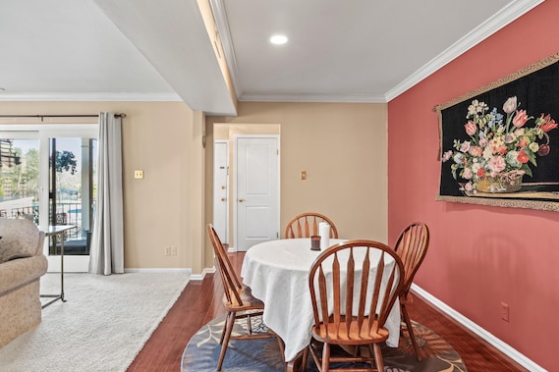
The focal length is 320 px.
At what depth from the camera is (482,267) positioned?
2612mm

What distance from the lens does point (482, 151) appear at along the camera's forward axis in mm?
2535

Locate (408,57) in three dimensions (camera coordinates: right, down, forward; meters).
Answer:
(1.26, -1.27, 3.20)

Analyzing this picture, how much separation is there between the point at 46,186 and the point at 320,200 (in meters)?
3.74

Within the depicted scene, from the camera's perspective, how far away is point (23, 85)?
3847 millimetres

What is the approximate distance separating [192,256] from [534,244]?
11.6 ft

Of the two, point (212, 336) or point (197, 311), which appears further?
point (197, 311)

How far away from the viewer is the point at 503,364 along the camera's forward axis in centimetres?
216

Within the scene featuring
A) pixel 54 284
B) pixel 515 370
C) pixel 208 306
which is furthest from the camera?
pixel 54 284

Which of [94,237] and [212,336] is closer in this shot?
[212,336]

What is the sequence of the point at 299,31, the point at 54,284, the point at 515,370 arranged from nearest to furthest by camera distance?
the point at 515,370, the point at 299,31, the point at 54,284

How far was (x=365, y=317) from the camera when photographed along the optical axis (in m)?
1.88

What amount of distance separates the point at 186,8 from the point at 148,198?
3.04 metres

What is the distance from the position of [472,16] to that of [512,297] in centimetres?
208

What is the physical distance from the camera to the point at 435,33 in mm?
2718

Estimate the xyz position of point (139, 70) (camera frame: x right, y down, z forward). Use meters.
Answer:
(-1.52, -1.26, 3.43)

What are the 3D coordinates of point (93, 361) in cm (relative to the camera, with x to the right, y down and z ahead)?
(-127, 120, 209)

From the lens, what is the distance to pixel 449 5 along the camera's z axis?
229 cm

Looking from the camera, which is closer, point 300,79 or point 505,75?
point 505,75

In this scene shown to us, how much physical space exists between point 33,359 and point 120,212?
2246 millimetres

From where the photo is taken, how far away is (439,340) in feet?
8.15

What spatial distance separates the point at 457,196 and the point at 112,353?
3062 millimetres

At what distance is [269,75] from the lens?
364 centimetres
